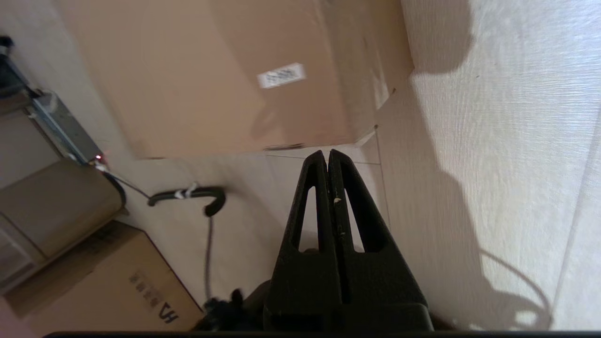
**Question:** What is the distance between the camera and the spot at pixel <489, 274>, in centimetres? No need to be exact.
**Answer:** 40

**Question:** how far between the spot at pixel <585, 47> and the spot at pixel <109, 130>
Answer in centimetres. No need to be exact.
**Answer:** 92

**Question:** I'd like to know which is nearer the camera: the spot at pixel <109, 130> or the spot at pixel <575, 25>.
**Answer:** spot at pixel <575, 25>

